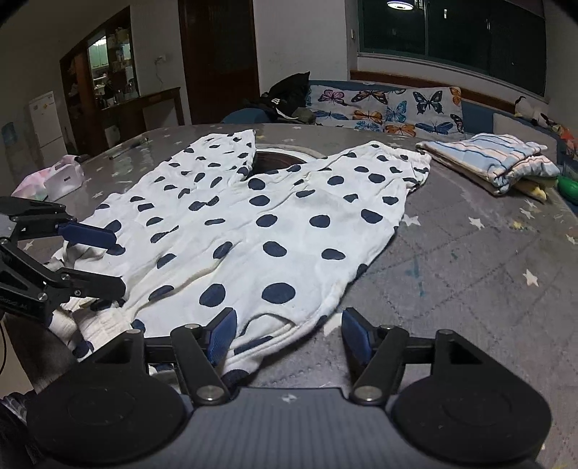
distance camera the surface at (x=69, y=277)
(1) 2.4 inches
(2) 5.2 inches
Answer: 2
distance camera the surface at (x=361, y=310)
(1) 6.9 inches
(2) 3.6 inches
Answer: 1
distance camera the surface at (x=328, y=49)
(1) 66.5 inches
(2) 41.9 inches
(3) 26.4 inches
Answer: 1
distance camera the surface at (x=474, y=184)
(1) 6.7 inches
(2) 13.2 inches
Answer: 2
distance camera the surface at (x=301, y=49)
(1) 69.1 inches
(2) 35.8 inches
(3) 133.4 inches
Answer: 1
